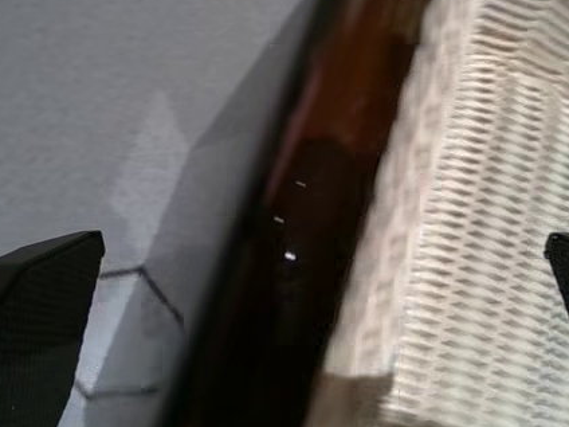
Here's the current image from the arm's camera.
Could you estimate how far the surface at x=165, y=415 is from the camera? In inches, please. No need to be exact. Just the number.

7

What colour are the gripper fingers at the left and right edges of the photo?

Black

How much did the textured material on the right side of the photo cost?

Can't tell from the photo

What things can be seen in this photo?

Two gripper fingers, a grey surface with dark lines on it, a glossy dark brown bar and a cream woven-textured material.

